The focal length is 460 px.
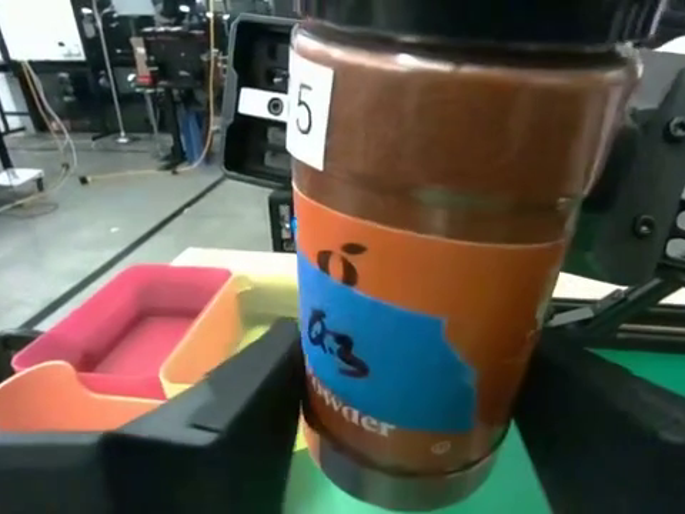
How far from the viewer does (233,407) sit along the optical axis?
65mm

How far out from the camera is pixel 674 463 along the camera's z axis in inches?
2.09

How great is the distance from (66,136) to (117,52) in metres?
1.152

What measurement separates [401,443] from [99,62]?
5.246 m

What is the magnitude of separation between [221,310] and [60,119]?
5.473 m

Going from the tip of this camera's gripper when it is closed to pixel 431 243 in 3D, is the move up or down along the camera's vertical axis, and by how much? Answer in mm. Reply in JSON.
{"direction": "up", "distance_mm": 22}

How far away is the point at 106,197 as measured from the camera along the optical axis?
3629 millimetres

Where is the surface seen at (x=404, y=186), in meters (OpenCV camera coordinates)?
(0.008, -0.009, 0.062)

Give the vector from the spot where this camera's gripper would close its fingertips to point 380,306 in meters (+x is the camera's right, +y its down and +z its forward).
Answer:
(-0.008, -0.012, -0.037)

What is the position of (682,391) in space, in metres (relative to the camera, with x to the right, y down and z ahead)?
(0.313, 0.124, 0.408)

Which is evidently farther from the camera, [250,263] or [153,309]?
[250,263]

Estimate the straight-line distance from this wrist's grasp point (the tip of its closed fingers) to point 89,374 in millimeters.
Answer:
324

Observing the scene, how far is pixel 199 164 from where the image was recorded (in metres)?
4.416

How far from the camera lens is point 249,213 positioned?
10.668 feet

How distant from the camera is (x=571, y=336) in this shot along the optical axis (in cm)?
46.5

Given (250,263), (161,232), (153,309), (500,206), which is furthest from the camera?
(161,232)

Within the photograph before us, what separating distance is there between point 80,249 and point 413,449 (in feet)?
10.316

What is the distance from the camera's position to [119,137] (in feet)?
16.515

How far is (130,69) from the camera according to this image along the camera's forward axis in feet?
14.617

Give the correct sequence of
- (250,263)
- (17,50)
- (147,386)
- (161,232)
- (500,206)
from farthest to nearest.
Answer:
(17,50)
(161,232)
(250,263)
(147,386)
(500,206)

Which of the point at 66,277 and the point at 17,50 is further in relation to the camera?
the point at 17,50

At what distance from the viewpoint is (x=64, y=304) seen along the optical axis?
7.287ft

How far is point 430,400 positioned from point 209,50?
429.0 cm

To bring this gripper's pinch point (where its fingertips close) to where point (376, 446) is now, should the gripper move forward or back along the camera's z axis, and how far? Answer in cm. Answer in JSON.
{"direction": "back", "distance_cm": 2.5}

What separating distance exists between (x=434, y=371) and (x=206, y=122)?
4.555m

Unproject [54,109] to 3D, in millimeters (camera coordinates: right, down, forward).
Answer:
(-2967, -1526, 4853)
